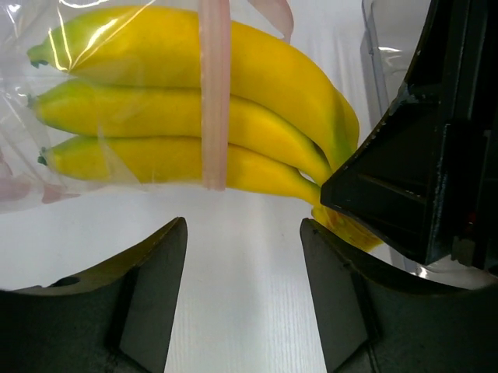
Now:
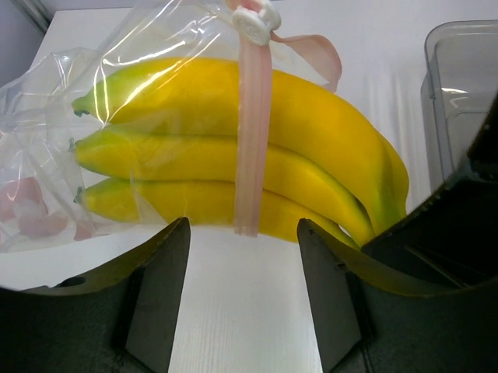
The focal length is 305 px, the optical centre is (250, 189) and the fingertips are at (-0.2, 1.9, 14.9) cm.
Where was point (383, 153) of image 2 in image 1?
[335, 100]
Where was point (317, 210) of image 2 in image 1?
[278, 157]
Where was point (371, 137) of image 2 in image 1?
[324, 86]
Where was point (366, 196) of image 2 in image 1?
[322, 139]
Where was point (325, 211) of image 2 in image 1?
[286, 159]
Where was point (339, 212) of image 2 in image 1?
[299, 158]
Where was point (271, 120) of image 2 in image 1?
[232, 71]
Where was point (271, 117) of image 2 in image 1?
[232, 68]
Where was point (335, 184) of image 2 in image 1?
[294, 131]
